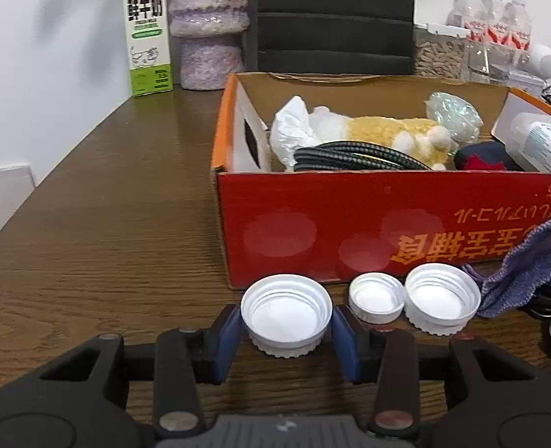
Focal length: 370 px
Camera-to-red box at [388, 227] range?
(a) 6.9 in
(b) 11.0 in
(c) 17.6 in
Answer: (a) 6.9 in
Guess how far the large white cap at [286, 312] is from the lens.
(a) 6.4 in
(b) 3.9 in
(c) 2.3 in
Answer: (a) 6.4 in
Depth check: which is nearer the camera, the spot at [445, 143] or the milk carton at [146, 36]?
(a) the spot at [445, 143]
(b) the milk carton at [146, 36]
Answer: (a) the spot at [445, 143]
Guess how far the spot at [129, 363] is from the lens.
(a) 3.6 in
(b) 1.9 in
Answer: (a) 3.6 in
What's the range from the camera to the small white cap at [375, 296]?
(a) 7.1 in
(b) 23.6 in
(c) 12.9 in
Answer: (a) 7.1 in
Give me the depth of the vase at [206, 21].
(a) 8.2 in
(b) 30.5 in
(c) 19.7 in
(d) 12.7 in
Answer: (c) 19.7 in
